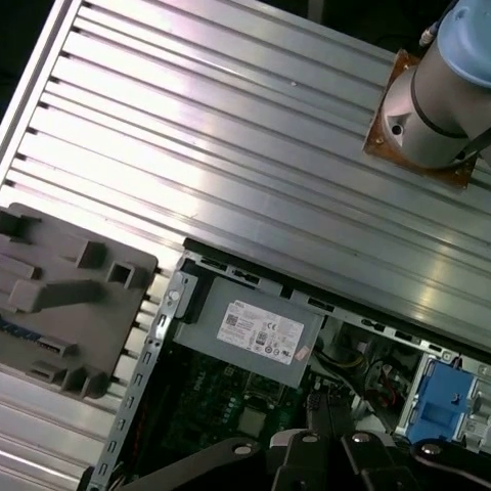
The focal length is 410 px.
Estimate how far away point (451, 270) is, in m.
0.578
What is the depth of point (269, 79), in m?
0.587
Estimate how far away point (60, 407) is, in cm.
54.6
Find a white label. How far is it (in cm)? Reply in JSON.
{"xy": [250, 327], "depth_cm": 40.6}
